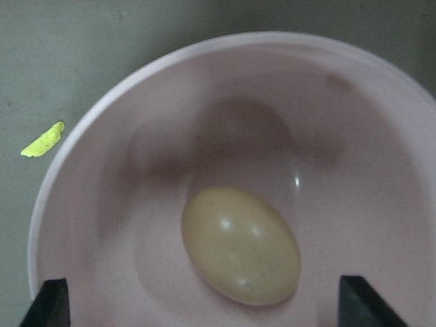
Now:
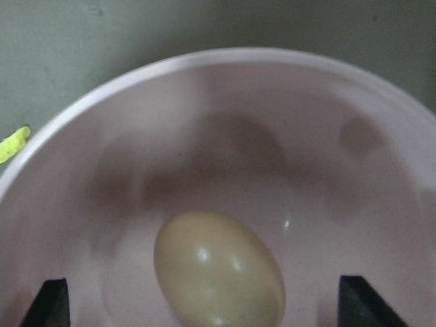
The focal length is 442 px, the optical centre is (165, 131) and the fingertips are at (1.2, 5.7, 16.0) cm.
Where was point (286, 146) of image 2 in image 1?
[292, 123]
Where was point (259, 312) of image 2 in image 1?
[277, 272]
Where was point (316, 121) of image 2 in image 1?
[315, 96]
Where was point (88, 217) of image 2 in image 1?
[122, 199]
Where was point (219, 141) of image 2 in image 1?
[232, 123]
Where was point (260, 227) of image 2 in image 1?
[274, 198]
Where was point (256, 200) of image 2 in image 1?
[268, 174]
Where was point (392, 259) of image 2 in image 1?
[393, 216]
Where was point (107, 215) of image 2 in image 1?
[138, 196]
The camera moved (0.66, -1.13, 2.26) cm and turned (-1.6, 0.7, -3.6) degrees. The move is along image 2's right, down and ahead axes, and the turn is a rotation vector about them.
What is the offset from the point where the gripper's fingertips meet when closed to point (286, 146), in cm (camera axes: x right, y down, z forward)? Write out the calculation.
In image 1: (292, 123)
Lens distortion: small
Without the rotation = (292, 123) rotated by (1.6, -0.7, 3.6) degrees = (287, 119)
Parallax in y = 119 - 146 = -27 px
Pixels from centre = 119 - 131 = -12 px
Depth = (focal length * move down - pixels from centre * move ahead) / parallax = (442 * (-1.13) - (-12) * 2.26) / (-27) = (-499.46 - (-27.12)) / (-27) = -472.34 / (-27) = 17.5 cm
Right of the camera = (x - centre x) * depth / focal length = (286 - 165) * 17.5 / 442 = 4.8 cm
Down from the camera = (y - centre y) * depth / focal length = (146 - 131) * 17.5 / 442 = 0.6 cm
From the fingertips = (right, down, depth) - fingertips = (4.8, 0.6, 17.5) - (1.2, 5.7, 16.0) = (3.6, -5.1, 1.5) cm
Between the fingers? no
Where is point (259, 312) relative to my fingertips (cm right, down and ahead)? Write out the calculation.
In image 1: (277, 272)
Lens distortion: small
Without the rotation = (277, 272) rotated by (1.6, -0.7, 3.6) degrees = (262, 265)
Parallax in y = 265 - 312 = -47 px
Pixels from centre = 265 - 131 = 134 px
Depth = (focal length * move down - pixels from centre * move ahead) / parallax = (442 * (-1.13) - 134 * 2.26) / (-47) = (-499.46 - 302.84) / (-47) = -802.3 / (-47) = 17.1 cm
Right of the camera = (x - centre x) * depth / focal length = (259 - 165) * 17.1 / 442 = 3.6 cm
Down from the camera = (y - centre y) * depth / focal length = (312 - 131) * 17.1 / 442 = 7.0 cm
From the fingertips = (right, down, depth) - fingertips = (3.6, 7.0, 17.1) - (1.2, 5.7, 16.0) = (2.4, 1.3, 1.1) cm
Between the fingers? maybe
